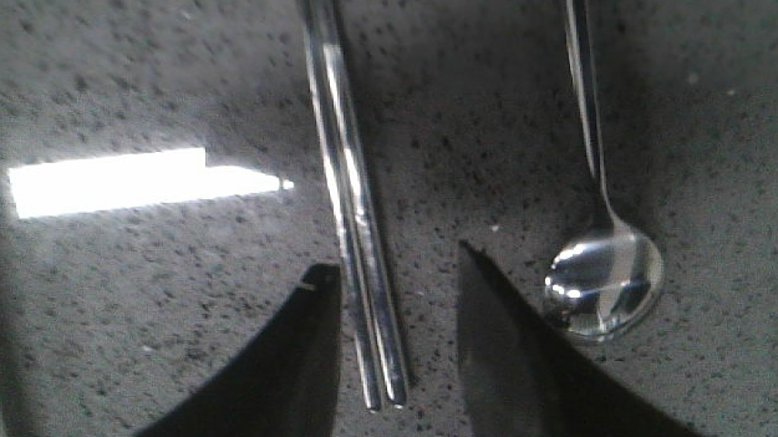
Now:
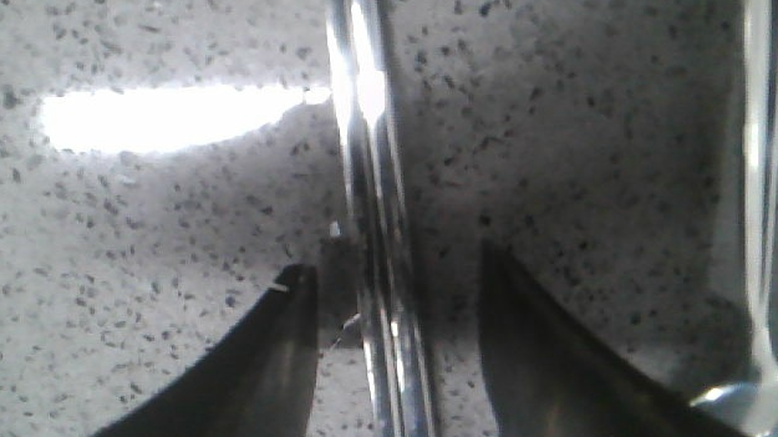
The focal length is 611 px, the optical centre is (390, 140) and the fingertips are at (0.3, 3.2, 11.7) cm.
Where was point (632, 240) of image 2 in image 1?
[516, 149]
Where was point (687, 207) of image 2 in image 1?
[548, 123]
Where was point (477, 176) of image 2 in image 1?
[407, 113]
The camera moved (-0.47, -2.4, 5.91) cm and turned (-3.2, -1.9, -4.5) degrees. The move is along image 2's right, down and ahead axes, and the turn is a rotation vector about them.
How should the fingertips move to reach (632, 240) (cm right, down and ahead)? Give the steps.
In image 1: (516, 149)
Lens distortion: small
Corrected for the turn = (516, 149) rotated by (3.2, 1.9, 4.5) degrees = (538, 126)
Disparity in y = 126 - 240 = -114 px
Pixels from centre = 126 - 140 = -14 px
Depth = (focal length * move down - pixels from centre * move ahead) / disparity = (611 * (-2.4) - (-14) * 5.91) / (-114) = (-1466.4 - (-82.74)) / (-114) = -1383.66 / (-114) = 12.1 cm
Right of the camera = (x - centre x) * depth / focal length = (632 - 390) * 12.1 / 611 = 4.8 cm
Down from the camera = (y - centre y) * depth / focal length = (240 - 140) * 12.1 / 611 = 2.0 cm
From the fingertips = (right, down, depth) - fingertips = (4.8, 2.0, 12.1) - (0.3, 3.2, 11.7) = (4.5, -1.2, 0.4) cm
If I closed now, would that point be between the fingertips? maybe
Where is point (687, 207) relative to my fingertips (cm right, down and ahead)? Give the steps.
In image 1: (548, 123)
Lens distortion: small
Corrected for the turn = (548, 123) rotated by (3.2, 1.9, 4.5) degrees = (572, 102)
Disparity in x = 572 - 687 = -115 px
Pixels from centre = 572 - 390 = 182 px
Depth = (focal length * move right - pixels from centre * move ahead) / disparity = (611 * (-0.47) - 182 * 5.91) / (-115) = (-287.17 - 1075.62) / (-115) = -1362.79 / (-115) = 11.9 cm
Right of the camera = (x - centre x) * depth / focal length = (687 - 390) * 11.9 / 611 = 5.8 cm
Down from the camera = (y - centre y) * depth / focal length = (207 - 140) * 11.9 / 611 = 1.3 cm
From the fingertips = (right, down, depth) - fingertips = (5.8, 1.3, 11.9) - (0.3, 3.2, 11.7) = (5.5, -1.9, 0.2) cm
If I closed now, would that point be between the fingertips? no
